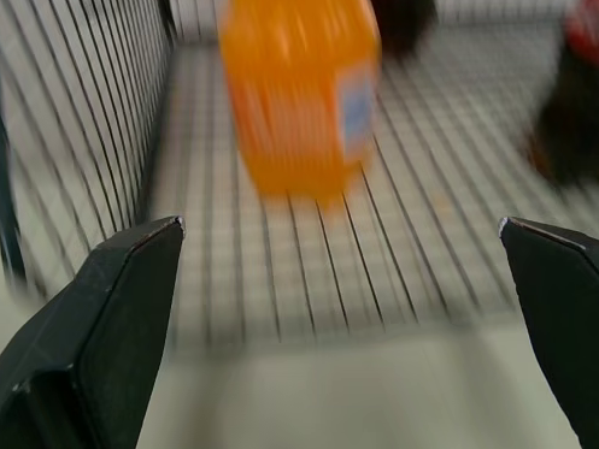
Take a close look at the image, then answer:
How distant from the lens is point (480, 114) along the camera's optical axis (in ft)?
0.900

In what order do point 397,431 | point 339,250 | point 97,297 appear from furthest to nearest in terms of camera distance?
point 339,250 > point 397,431 > point 97,297

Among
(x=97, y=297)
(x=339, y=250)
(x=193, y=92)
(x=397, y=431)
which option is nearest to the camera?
(x=97, y=297)

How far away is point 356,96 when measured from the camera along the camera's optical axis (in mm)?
171

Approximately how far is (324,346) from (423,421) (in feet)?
0.132

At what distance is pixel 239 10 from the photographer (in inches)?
6.16

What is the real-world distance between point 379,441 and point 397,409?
1.2 cm

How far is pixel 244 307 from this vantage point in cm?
18.1

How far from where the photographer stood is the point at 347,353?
0.166 m

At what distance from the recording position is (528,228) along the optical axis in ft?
0.305

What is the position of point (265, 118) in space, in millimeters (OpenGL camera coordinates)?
(-12, 39, -173)

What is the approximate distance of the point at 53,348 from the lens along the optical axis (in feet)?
0.200

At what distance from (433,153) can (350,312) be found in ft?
0.365

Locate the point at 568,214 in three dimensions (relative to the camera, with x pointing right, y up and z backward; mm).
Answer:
(123, 4, -215)

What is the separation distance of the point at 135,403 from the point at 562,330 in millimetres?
71

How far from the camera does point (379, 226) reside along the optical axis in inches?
8.30

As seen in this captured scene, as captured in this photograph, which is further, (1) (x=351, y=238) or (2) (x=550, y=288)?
(1) (x=351, y=238)

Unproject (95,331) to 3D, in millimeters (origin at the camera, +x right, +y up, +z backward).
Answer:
(-27, -14, -63)

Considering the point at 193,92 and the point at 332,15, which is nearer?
the point at 332,15

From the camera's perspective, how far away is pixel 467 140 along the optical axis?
257 millimetres

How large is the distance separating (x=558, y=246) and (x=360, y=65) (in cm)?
10.4

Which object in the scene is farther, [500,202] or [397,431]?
[500,202]

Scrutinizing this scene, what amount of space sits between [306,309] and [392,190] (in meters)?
0.080
